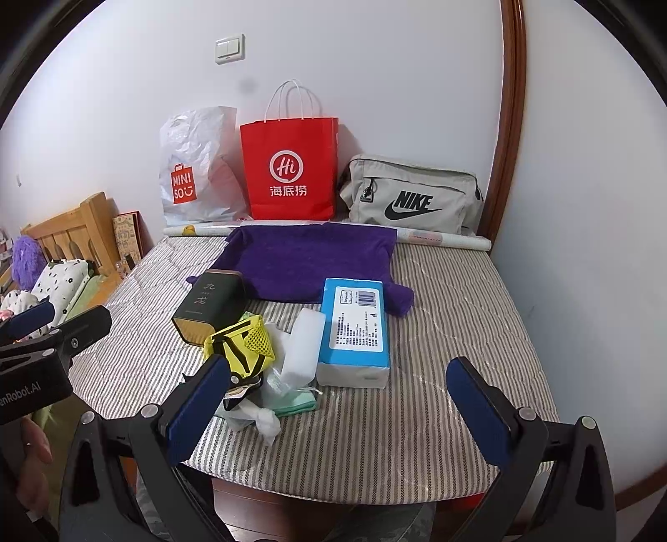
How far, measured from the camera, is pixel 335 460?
243 millimetres

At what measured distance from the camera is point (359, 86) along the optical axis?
1.740ft

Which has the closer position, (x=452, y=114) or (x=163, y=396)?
(x=163, y=396)

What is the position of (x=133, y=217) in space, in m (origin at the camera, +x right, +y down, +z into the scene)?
(-0.803, -0.259, 0.740)

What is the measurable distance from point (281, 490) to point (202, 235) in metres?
0.621

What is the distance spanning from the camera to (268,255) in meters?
0.542

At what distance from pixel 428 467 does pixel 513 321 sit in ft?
1.075

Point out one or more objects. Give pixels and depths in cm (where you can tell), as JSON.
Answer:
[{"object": "white sponge block", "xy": [302, 346], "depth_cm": 27.0}, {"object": "striped mattress", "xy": [437, 292], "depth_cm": 47.3}, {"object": "dark green tin box", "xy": [208, 302], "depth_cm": 34.3}, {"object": "purple cloth", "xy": [308, 259], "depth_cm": 53.3}, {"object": "yellow mesh pouch", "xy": [243, 341]}, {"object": "blue tissue pack", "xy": [356, 329], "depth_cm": 32.0}]

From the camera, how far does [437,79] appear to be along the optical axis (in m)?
0.494

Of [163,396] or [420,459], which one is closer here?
[420,459]

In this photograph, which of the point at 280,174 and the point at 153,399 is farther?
the point at 280,174

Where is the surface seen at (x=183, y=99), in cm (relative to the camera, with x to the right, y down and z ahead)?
(-47.4, -56.2, 52.4)

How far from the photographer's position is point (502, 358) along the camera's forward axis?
0.347m

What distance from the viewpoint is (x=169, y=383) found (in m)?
0.298

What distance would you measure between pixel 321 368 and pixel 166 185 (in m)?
0.645

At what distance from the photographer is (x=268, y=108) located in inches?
22.46

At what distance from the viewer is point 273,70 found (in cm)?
49.7

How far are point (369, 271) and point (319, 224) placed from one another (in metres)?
0.172
